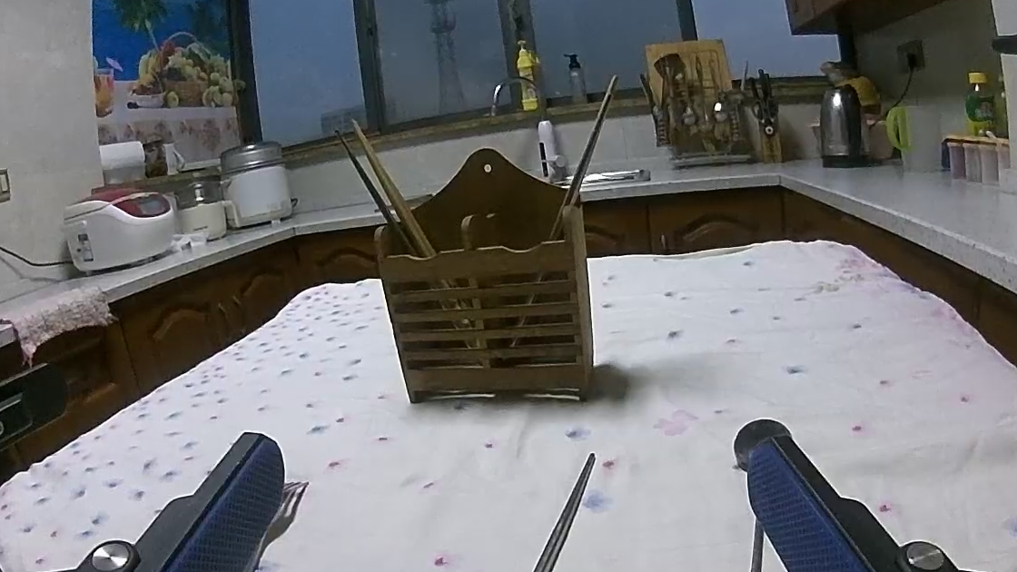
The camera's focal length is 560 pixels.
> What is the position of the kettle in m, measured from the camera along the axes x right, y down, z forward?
(0.894, -0.398, 1.290)
